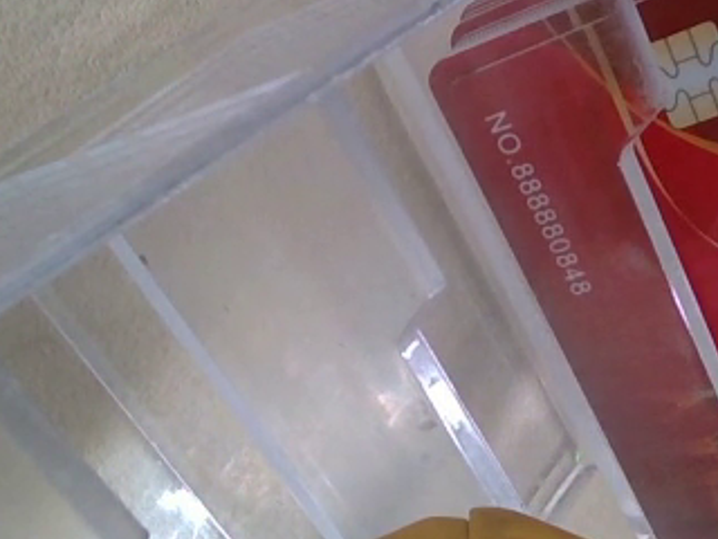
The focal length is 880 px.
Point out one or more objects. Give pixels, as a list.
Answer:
- clear case (198,241)

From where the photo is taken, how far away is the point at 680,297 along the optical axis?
0.359 feet

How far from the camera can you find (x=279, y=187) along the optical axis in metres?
0.129

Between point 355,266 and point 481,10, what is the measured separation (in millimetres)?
48

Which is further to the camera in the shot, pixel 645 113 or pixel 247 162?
pixel 247 162

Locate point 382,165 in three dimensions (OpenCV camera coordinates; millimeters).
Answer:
(4, -17, 140)

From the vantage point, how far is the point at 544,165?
0.110 metres

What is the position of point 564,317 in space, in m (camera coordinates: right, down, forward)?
(0.029, 0.007, 0.123)

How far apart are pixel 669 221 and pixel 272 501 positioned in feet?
0.228

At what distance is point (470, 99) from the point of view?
11.0 centimetres

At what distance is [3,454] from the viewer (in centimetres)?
10.9

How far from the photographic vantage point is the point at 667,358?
0.382 ft

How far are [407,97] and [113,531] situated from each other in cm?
7.7

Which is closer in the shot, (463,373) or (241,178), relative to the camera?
(241,178)

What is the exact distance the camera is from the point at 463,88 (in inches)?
4.33

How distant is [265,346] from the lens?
0.129 metres

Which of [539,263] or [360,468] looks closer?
[539,263]

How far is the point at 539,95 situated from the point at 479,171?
0.016 m
